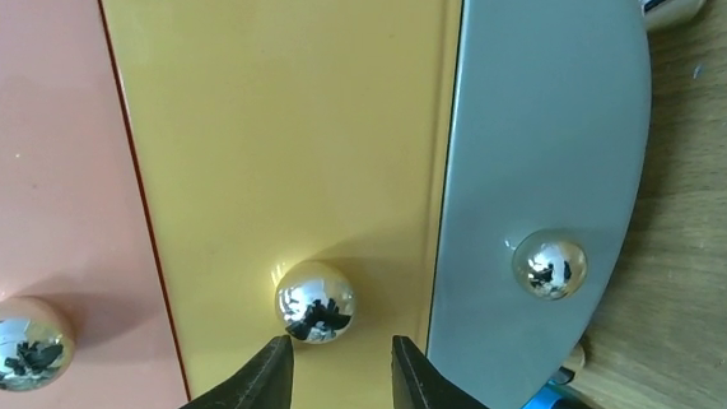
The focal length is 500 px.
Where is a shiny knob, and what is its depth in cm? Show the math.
Position in the image: (22, 340)
Endpoints: (21, 297), (21, 390)
Span in pixels = 390 - 297 = 93 px
Real span ≈ 2.2 cm
Distance from the camera = focal length * real span / span in pixels = 500 * 2.2 / 93 = 11.8 cm
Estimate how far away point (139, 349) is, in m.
0.140
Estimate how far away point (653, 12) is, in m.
0.163
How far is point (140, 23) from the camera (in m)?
0.105
